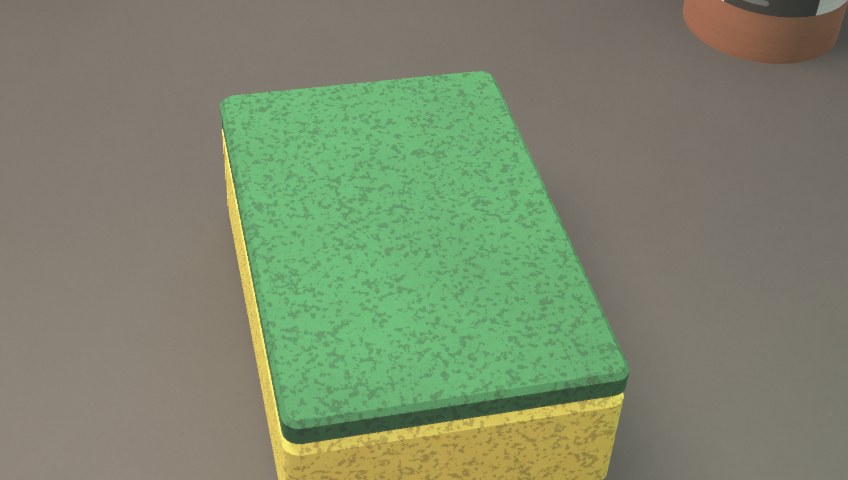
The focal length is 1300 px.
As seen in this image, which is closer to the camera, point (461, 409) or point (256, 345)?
point (461, 409)

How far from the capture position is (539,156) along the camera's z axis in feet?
1.056

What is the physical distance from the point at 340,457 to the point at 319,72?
0.484 feet

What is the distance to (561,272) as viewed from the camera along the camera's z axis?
0.245 meters

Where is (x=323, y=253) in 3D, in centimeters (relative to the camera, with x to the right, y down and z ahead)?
(-1.9, 0.3, 24.6)

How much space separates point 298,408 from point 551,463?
0.166ft

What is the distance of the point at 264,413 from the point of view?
0.257 m

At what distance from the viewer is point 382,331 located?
0.231 m

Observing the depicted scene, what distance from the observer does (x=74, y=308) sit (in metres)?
0.276

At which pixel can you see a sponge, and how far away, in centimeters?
[414, 288], 24.0 centimeters

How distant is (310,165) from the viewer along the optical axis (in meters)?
0.265

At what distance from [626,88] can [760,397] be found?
0.357 ft

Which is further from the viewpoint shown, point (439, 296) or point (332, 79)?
point (332, 79)

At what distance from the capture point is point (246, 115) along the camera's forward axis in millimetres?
277

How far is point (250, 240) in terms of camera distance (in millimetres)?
248

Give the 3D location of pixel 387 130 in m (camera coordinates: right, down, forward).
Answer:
(-0.008, -0.023, 0.275)

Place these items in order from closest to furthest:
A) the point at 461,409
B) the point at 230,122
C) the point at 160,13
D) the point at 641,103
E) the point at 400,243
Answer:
the point at 461,409 < the point at 400,243 < the point at 230,122 < the point at 641,103 < the point at 160,13

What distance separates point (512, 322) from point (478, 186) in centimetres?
3.8
